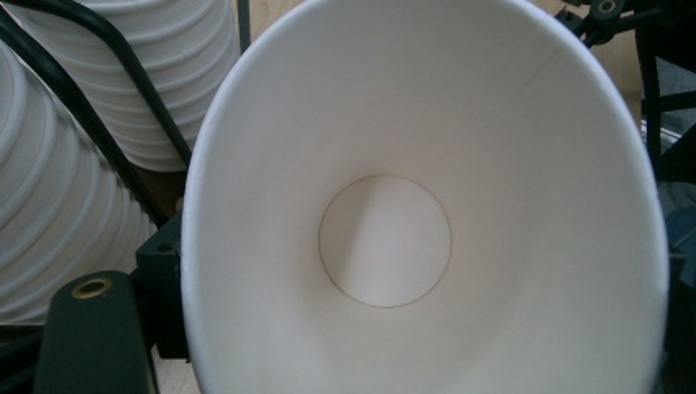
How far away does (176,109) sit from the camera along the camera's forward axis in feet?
0.576

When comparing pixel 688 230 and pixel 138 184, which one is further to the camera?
pixel 688 230

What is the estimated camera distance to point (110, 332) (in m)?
0.053

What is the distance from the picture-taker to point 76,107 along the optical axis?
121mm

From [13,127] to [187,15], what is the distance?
0.256 ft

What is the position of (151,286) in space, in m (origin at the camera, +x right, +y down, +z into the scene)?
(-0.036, 0.016, 0.065)

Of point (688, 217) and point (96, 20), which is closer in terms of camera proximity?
point (96, 20)

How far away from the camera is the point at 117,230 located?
0.153 meters

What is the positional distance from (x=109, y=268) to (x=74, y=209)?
0.135ft

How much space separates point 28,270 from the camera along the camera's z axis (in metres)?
0.117

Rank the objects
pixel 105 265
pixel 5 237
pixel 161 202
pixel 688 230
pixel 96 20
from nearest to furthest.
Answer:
pixel 5 237
pixel 96 20
pixel 105 265
pixel 161 202
pixel 688 230

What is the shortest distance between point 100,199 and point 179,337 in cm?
10.2

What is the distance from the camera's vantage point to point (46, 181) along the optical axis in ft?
0.360

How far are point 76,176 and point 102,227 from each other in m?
0.027

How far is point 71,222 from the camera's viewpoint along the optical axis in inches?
4.90

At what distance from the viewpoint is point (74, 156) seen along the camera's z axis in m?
0.123

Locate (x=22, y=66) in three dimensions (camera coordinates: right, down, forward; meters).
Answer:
(-0.100, -0.040, 0.109)
